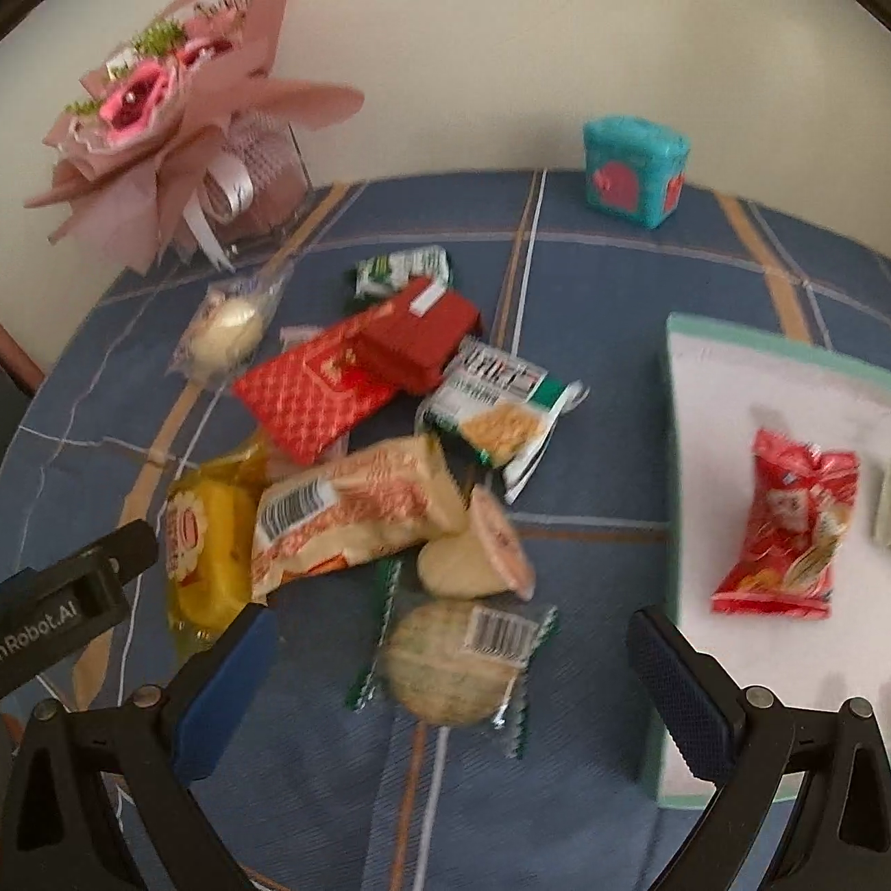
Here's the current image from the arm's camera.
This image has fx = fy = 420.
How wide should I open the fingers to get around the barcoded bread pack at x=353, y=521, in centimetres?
4.7 cm
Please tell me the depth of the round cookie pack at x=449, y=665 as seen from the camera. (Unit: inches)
5.8 in
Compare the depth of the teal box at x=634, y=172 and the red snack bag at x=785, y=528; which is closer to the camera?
the red snack bag
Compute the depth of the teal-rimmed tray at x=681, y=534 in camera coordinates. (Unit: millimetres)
144 mm
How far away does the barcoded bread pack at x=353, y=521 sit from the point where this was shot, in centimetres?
16.7 cm
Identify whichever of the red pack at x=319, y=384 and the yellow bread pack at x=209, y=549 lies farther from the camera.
the red pack
